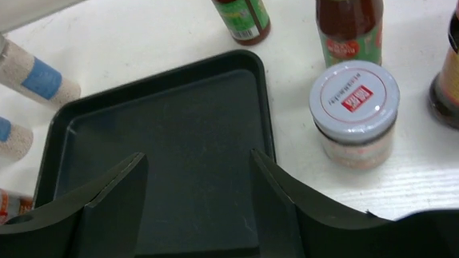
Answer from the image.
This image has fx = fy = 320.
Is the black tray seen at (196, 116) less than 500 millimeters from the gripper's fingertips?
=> yes
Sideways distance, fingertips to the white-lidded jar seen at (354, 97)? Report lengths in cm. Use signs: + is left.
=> -11.2
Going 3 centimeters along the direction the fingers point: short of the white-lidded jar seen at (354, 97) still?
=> yes
